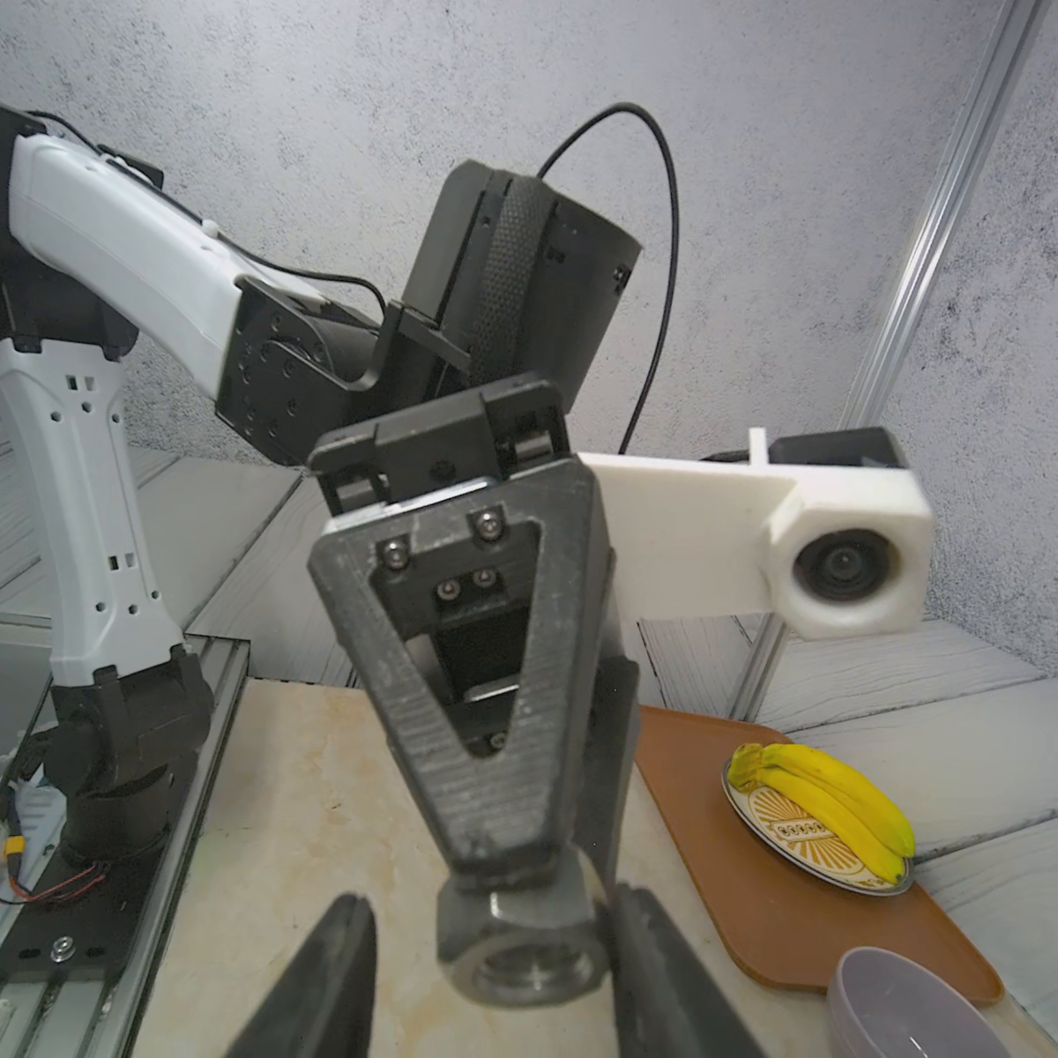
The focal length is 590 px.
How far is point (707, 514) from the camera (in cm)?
14.5
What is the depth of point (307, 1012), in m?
0.067
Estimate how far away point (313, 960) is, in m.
0.076
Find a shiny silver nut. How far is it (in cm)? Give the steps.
Location: (521, 949)
Endpoints: (438, 959), (600, 914)
Size in the image = √((600 - 438)² + (959 - 914)²) = 168 px
True size ≈ 2.3 cm
Distance = focal length · true size / size in the image = 590 · 2.3 / 168 = 8.1 cm
